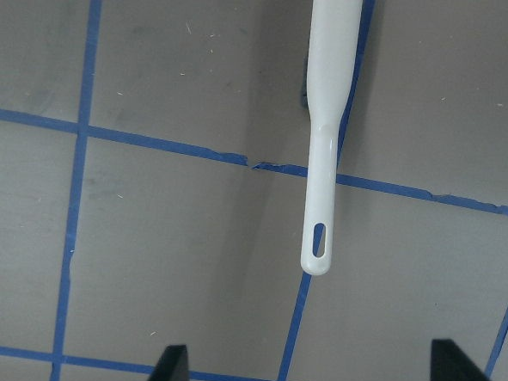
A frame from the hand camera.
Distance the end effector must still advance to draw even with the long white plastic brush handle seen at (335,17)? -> around 0.171 m
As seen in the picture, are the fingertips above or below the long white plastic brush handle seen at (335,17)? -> below
